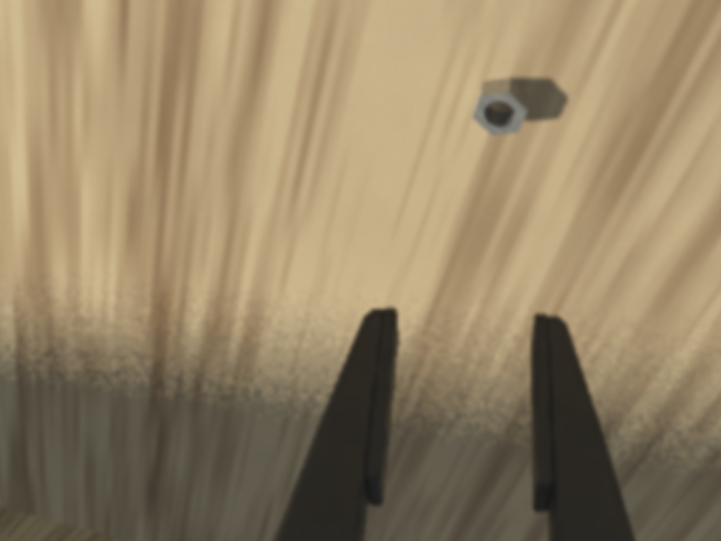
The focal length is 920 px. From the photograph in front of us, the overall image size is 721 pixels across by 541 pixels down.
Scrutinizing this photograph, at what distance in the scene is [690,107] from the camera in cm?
16.9

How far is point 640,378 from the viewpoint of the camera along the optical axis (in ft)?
0.744

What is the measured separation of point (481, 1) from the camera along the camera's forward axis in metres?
0.163

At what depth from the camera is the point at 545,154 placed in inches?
7.26

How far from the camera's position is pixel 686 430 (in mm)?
237

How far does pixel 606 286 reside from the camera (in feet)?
0.679

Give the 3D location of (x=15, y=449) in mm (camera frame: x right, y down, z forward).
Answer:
(-107, 55, 314)

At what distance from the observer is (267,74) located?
186 mm

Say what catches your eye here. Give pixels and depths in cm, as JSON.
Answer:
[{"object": "nut", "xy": [497, 118], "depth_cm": 17.8}]

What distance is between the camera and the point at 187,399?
0.901 ft
